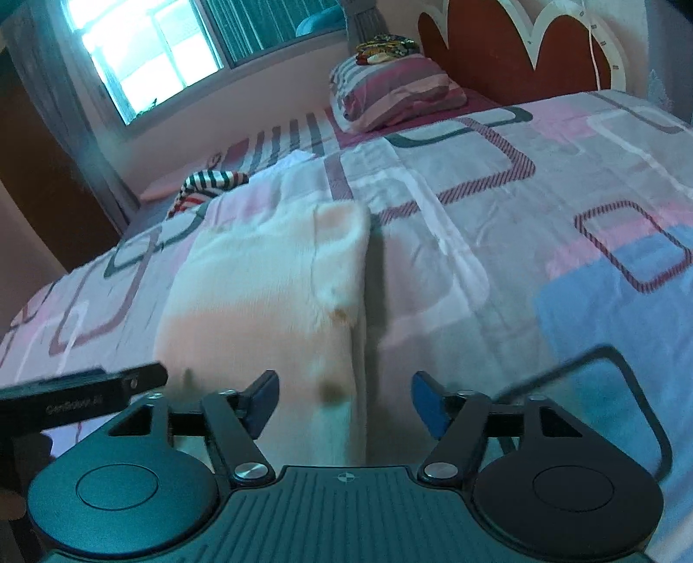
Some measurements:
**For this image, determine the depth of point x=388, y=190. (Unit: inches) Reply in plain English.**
It's roughly 14.4 inches from the lens.

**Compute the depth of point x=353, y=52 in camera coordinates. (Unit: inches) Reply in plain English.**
I'd estimate 57.7 inches.

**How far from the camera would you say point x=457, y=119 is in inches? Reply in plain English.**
Its depth is about 17.9 inches.

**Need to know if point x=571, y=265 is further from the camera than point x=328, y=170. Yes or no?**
No

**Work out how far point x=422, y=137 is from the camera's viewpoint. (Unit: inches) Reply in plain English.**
17.3 inches, roughly.

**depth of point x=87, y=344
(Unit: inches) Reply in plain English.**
Approximately 14.4 inches.

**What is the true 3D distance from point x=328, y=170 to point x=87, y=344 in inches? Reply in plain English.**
Straight line: 17.7 inches.

